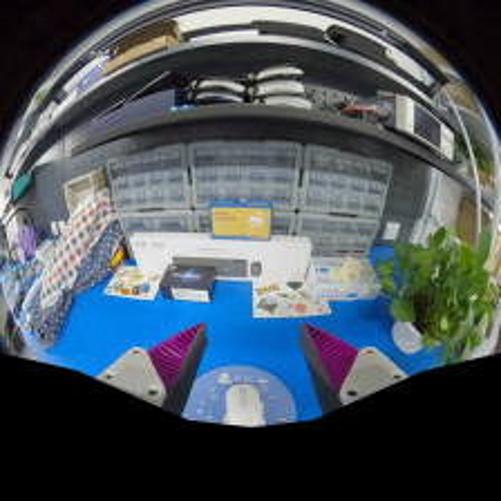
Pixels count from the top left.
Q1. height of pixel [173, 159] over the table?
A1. Its height is 13.7 inches.

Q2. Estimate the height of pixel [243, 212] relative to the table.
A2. Its height is 8.7 inches.

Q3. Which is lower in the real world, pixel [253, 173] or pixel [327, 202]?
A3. Pixel [327, 202] is lower.

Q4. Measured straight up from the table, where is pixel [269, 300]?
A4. Its height is 0.0 inches.

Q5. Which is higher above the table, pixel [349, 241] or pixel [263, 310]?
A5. Pixel [349, 241] is higher.

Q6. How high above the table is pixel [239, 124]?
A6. It's 17.2 inches up.

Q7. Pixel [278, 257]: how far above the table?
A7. It's 3.7 inches up.

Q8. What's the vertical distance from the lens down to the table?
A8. It's 15.7 inches up.

